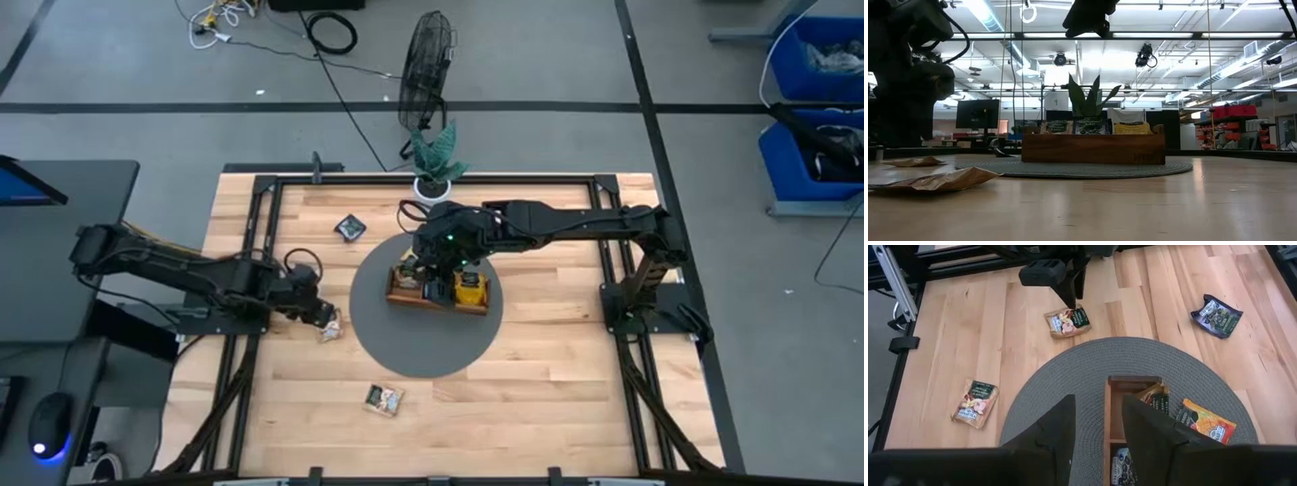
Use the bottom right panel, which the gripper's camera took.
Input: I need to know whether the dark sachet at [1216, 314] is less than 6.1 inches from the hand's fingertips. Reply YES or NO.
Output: NO
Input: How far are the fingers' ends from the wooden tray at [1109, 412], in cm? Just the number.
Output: 18.7
